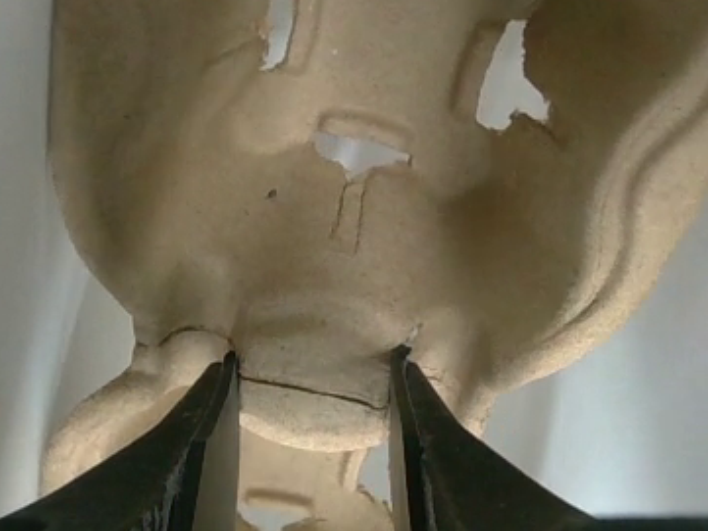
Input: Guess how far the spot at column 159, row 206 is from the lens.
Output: 138 millimetres
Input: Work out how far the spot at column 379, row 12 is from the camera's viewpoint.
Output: 146 millimetres
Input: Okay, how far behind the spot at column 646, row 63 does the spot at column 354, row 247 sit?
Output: 29 millimetres
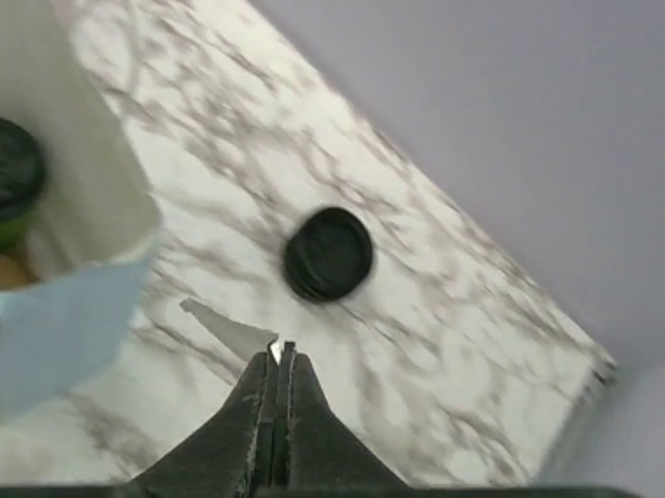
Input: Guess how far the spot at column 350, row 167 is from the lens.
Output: 846 millimetres
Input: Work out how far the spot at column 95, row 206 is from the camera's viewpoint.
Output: 487 millimetres
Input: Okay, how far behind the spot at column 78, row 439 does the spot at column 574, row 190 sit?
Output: 213 millimetres
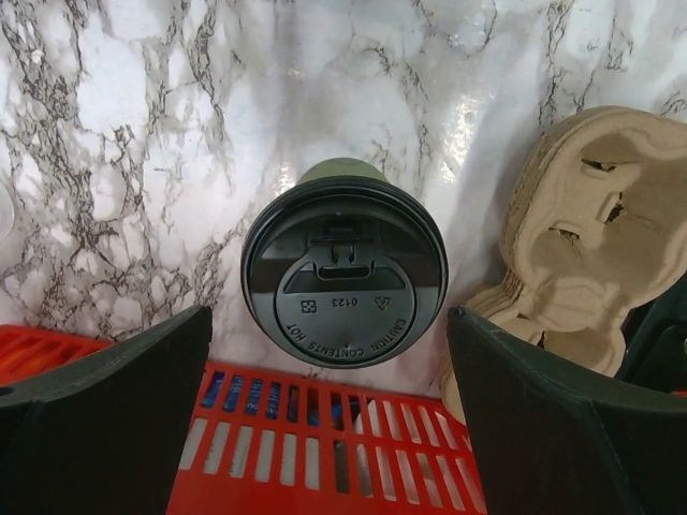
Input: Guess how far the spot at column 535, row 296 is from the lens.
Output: 246 millimetres
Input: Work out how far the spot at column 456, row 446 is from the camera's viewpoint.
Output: 307 millimetres
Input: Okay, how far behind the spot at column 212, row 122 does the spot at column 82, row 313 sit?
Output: 61 millimetres
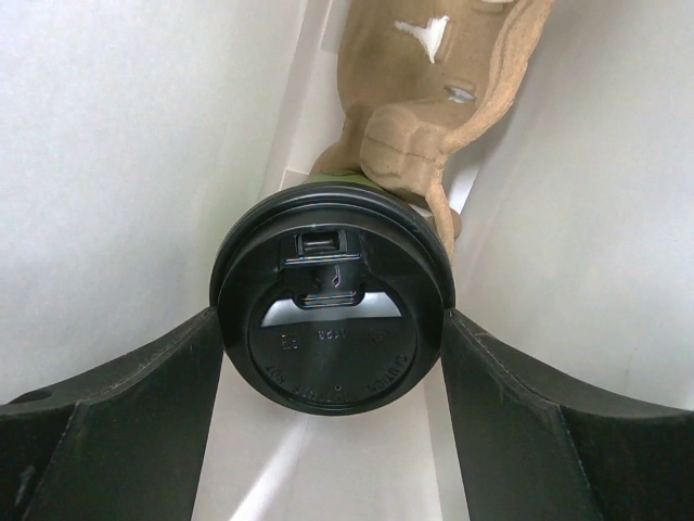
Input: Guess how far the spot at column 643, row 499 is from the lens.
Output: 51 millimetres
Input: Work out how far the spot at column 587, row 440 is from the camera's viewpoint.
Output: 57 millimetres
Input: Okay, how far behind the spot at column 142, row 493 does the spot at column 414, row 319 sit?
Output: 51 millimetres
